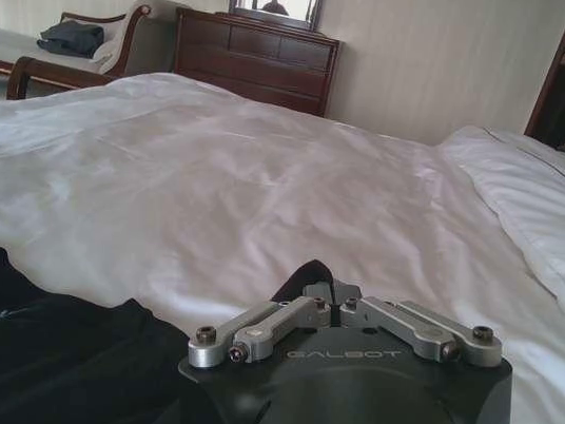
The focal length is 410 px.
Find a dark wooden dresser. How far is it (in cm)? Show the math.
Position in the image: (277, 64)
Edge pixels: (177, 43), (332, 77)
Apparent size = √((332 − 177)² + (77 − 43)²) = 159 px
Real size ≈ 113.0 cm
Depth = focal length × real size ÷ apparent size = 410 × 113.0 ÷ 159 = 291.4 cm
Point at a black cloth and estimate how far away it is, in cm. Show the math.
Position in the image: (66, 38)
Edge pixels: (40, 33), (103, 42)
Apparent size = √((103 − 40)² + (42 − 33)²) = 64 px
Real size ≈ 43.4 cm
Depth = focal length × real size ÷ apparent size = 410 × 43.4 ÷ 64 = 278.0 cm
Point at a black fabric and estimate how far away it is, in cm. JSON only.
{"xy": [74, 372], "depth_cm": 31.3}
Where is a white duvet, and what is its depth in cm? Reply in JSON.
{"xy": [177, 194], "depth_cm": 62.8}
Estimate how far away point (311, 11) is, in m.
3.159
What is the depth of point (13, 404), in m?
0.274
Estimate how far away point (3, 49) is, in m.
2.819
